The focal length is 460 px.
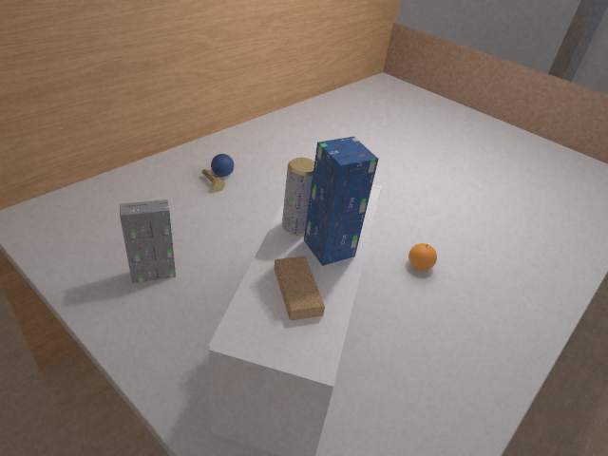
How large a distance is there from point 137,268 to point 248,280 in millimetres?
367

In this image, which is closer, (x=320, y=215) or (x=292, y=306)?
(x=292, y=306)

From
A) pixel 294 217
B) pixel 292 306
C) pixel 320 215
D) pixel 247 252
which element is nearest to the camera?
pixel 292 306

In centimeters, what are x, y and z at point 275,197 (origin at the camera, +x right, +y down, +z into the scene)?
(-7.9, -8.7, 131.1)

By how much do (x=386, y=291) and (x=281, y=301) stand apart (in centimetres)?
42.9

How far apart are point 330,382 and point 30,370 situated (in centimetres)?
131.1

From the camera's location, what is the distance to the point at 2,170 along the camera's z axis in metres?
1.101

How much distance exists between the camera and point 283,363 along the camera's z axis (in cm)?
62.4

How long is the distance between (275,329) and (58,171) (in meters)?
0.859

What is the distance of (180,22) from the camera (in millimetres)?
1255

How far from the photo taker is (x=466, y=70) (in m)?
1.894

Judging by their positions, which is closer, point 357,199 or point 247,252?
point 357,199

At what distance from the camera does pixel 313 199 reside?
2.474 ft

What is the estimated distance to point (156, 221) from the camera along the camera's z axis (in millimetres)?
925

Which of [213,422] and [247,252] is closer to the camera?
[213,422]

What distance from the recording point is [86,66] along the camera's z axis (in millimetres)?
1128

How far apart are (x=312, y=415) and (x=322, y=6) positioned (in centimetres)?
143.6

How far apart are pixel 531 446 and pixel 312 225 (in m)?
1.228

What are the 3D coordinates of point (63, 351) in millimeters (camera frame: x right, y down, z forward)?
(-799, 408, 1538)

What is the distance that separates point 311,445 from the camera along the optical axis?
712 mm

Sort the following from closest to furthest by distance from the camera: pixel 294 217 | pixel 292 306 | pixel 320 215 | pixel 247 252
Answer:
pixel 292 306
pixel 320 215
pixel 294 217
pixel 247 252

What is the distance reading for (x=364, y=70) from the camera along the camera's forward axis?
6.700 feet

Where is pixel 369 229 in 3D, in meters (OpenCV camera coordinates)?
(0.122, 0.003, 0.868)
